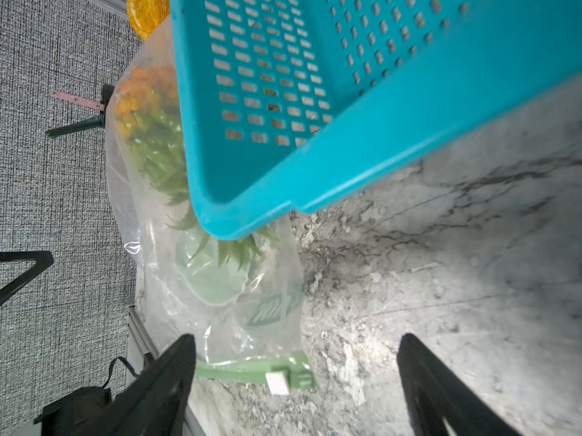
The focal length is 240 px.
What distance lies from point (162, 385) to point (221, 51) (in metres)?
0.141

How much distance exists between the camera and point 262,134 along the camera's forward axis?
12.3 cm

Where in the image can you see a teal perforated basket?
(334,113)

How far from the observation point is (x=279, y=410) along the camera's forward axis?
0.739ft

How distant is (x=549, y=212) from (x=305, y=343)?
0.173m

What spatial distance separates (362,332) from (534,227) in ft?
0.357

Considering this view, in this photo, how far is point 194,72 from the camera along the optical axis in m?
0.115

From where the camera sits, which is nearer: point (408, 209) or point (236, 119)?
point (236, 119)

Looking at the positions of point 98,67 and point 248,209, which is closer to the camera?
point 248,209

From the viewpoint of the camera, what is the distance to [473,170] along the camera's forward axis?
4.75 inches

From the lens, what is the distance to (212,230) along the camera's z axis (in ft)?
0.308

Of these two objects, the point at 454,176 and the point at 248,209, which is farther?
the point at 454,176

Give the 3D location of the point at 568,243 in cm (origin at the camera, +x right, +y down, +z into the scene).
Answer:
(11.3, 1.0, 9.7)

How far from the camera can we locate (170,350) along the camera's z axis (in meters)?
0.086

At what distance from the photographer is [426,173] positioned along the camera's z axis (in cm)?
13.7

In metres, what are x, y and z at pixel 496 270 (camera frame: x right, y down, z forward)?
(0.098, 0.023, 0.114)

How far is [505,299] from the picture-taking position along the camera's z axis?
0.364 ft

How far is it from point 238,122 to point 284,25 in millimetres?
97
